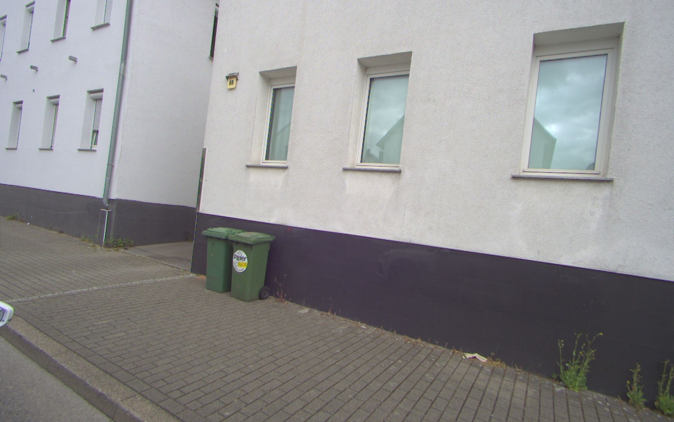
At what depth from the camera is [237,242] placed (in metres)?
4.90

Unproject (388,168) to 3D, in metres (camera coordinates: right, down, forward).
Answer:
(0.68, -0.68, 4.73)

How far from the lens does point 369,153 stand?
4.97 meters

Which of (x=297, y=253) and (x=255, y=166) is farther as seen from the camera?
(x=255, y=166)

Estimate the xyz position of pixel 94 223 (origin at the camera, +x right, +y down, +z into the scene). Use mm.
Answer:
(-5715, 71, 8116)

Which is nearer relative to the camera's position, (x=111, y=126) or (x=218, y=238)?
(x=218, y=238)

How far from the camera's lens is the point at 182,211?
921cm

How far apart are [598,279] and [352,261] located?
8.68ft

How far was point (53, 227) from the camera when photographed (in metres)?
9.08

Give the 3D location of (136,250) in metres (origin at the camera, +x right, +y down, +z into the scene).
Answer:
(-4.55, 0.66, 7.81)

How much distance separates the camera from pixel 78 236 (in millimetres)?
8477

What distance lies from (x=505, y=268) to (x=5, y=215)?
14.0 m

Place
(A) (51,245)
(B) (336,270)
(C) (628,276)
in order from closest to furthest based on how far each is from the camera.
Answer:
1. (C) (628,276)
2. (B) (336,270)
3. (A) (51,245)

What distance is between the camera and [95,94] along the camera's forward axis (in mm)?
8549

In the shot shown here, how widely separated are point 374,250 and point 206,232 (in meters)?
3.16

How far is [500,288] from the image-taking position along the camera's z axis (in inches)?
146

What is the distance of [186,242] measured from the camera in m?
9.35

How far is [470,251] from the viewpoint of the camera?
3.92 metres

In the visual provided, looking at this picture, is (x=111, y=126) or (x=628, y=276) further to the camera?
(x=111, y=126)

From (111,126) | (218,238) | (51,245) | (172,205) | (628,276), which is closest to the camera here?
(628,276)

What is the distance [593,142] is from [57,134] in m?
11.7

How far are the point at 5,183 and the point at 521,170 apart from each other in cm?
1421

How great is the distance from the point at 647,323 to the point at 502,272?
123 centimetres
